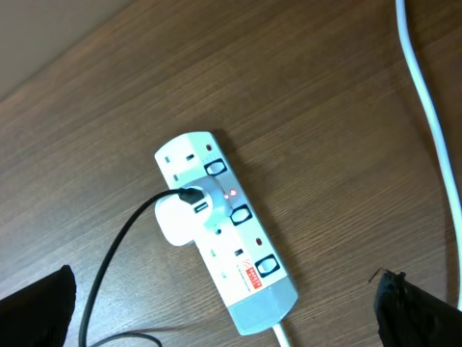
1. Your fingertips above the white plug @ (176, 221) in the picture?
no
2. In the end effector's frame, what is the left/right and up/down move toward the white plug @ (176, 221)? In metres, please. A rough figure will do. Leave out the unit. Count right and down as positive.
[-0.05, 0.09]
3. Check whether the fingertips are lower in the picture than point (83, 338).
no
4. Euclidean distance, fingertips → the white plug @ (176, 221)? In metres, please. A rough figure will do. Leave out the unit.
0.20
